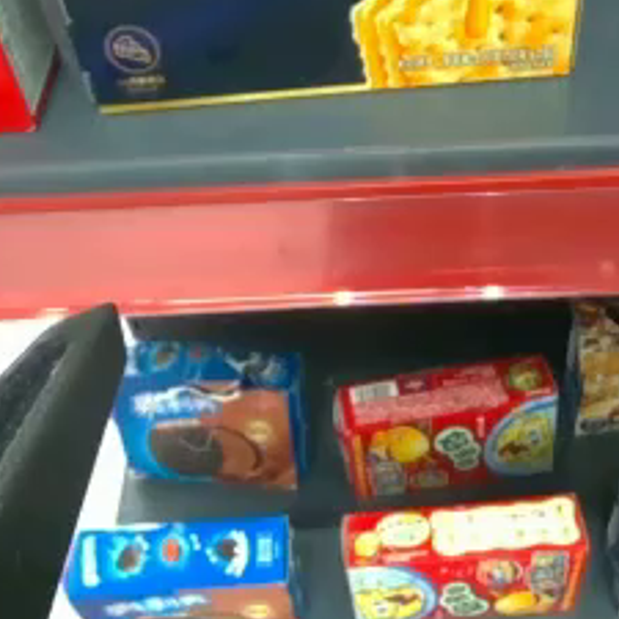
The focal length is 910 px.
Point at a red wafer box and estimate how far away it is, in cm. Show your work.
Position in the image: (438, 427)
Edges: (342, 443), (557, 411)
Apparent size = √((557 − 342)² + (443 − 411)²) = 217 px
Physical size ≈ 14.4 cm
Depth = focal length × physical size / apparent size = 910 × 14.4 / 217 = 60.4 cm
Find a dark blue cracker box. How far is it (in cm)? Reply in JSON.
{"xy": [182, 587], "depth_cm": 51.4}
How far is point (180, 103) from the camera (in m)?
0.285
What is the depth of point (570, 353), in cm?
61.2
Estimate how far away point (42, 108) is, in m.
0.284
